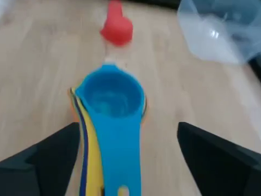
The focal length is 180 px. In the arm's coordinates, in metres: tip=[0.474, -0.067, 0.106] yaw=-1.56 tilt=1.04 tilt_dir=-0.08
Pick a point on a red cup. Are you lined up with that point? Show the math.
Red cup: at (116, 27)
Where the gripper would land if lowered straight down: (115, 154)
Gap right in the picture ≈ 0.010 m
Gap up in the picture ≈ 0.239 m
Picture right, in the arm's axes = (cos(yaw), sin(yaw)) = (cos(-1.56), sin(-1.56)) = (0.011, -1.000)
Picture up, in the arm's axes = (-sin(yaw), cos(yaw)) = (1.000, 0.011)
Move = gap right × picture right + gap up × picture up = 0.010 × (0.011, -1.000) + 0.239 × (1.000, 0.011) = (0.239, -0.007) m
New position = tip + move = (0.474, -0.067) + (0.239, -0.007) = (0.713, -0.074) m
Length of the move = √(0.239² + (-0.007)²) = 0.239 m
Lined up (within 0.02 m)? 0.239 ≥ 0.02, so no
